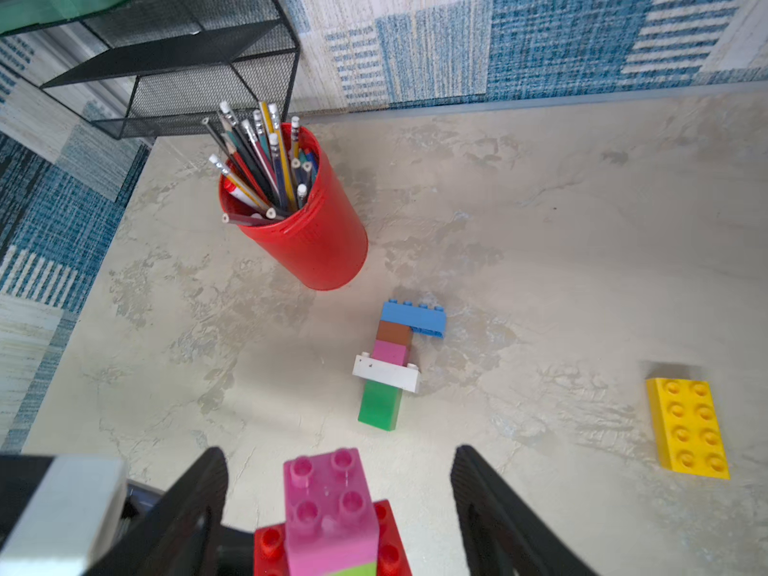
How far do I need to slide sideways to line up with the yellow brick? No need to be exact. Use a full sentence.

For the fingers to line up with the yellow brick, the hand should shift 27 cm right.

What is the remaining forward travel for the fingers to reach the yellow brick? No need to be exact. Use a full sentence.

Along the gripper's pointing direction, the yellow brick lies ahead of the fingertips by 11 cm.

